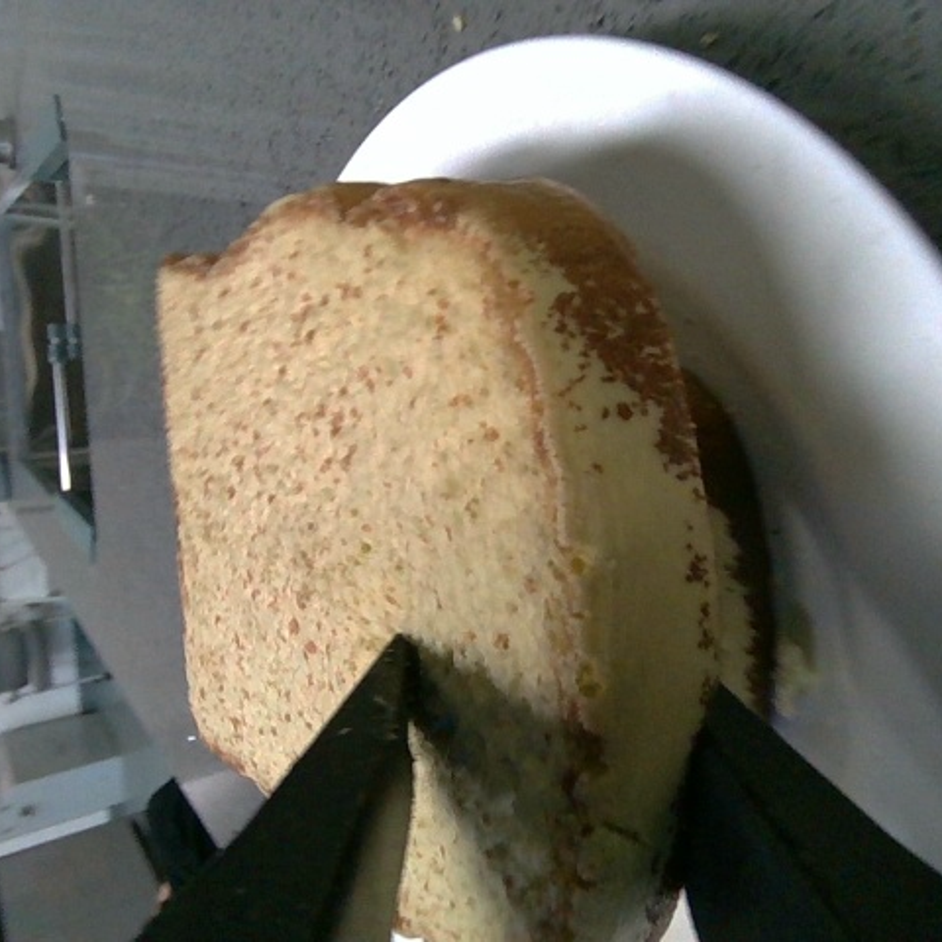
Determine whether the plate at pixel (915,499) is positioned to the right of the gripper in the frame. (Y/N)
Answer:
Y.
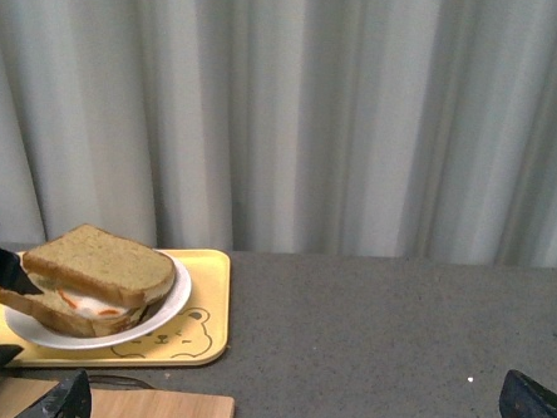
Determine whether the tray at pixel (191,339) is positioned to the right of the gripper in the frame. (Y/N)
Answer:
N.
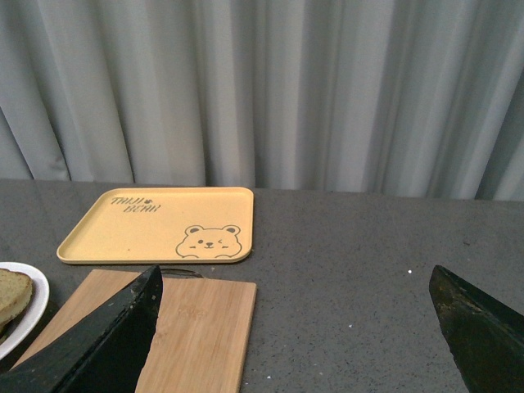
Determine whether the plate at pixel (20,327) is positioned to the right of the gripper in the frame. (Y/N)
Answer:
N.
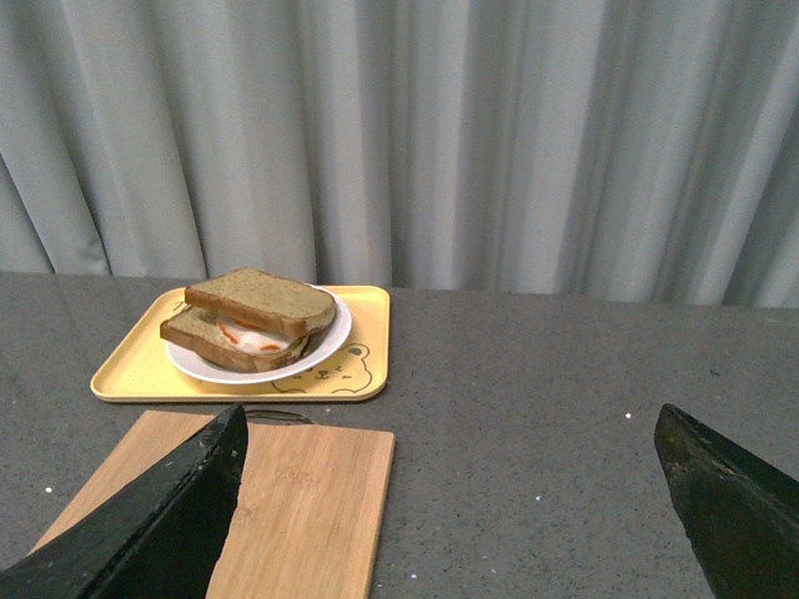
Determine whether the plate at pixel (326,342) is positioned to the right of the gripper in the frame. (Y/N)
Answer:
N.
